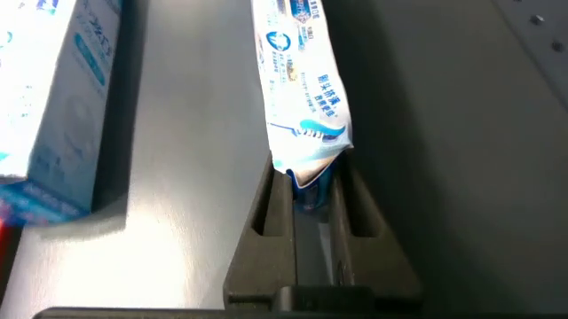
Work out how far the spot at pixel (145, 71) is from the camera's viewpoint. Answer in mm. It's roughly 167 millimeters from the lens.
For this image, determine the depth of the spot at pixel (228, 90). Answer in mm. Somewhere near 165 millimeters.
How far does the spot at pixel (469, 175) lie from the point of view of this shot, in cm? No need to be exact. Roughly 15 centimeters.
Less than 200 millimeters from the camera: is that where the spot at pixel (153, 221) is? yes
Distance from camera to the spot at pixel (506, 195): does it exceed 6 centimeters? yes
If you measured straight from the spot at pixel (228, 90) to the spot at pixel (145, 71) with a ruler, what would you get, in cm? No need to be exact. About 5 centimeters, straight-line.
